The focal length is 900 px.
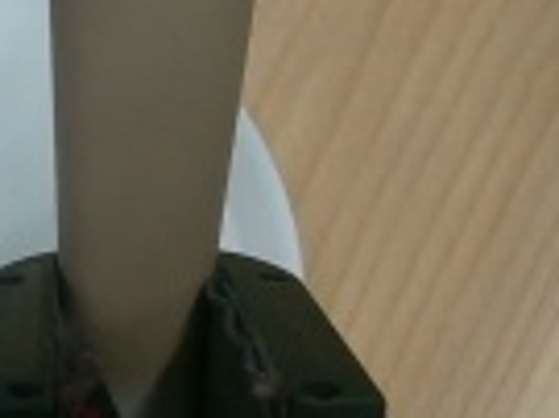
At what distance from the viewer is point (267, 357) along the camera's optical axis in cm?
8.4

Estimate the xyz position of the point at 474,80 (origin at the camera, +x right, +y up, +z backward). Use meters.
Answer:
(0.045, 0.031, -0.244)

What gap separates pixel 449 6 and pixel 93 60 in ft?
0.617

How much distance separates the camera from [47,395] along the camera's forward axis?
0.073 metres

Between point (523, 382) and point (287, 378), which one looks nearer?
point (287, 378)

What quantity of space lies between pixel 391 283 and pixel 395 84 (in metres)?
0.053

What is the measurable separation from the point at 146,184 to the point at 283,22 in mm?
173

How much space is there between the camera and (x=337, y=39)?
249 millimetres

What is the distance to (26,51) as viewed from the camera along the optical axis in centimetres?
23.2

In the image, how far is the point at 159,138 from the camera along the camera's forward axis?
3.23 inches

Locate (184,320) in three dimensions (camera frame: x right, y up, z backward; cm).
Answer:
(-1.0, -1.2, -9.5)

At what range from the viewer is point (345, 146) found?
0.235 m

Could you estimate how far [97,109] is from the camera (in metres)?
0.080

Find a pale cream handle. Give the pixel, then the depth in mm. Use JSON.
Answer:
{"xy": [146, 72], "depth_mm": 79}

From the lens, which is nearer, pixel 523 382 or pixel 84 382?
pixel 84 382

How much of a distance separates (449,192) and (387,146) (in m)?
0.018

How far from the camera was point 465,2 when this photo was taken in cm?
25.4
